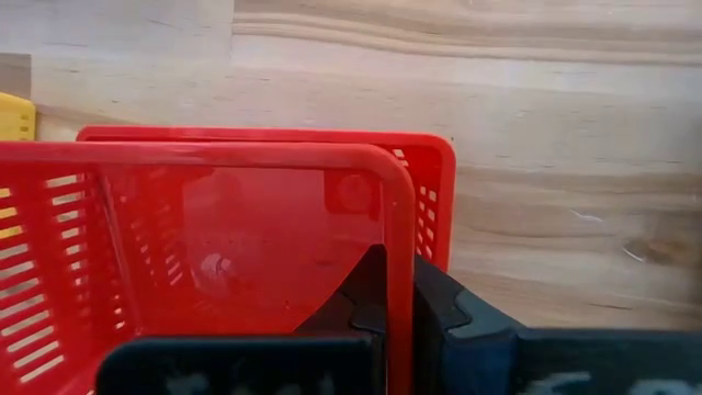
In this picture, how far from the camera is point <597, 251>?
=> Around 0.159 m.
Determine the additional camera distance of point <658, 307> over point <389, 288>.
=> Around 0.083 m.
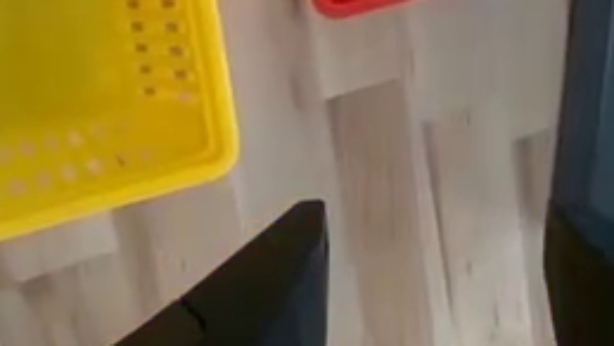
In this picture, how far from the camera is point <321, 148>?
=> Around 0.307 m.
